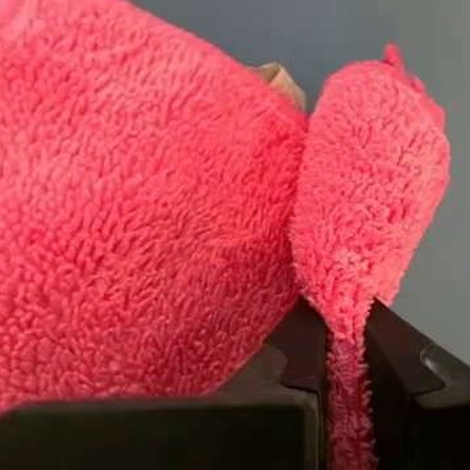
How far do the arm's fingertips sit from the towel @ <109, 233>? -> Roughly 0.06 m
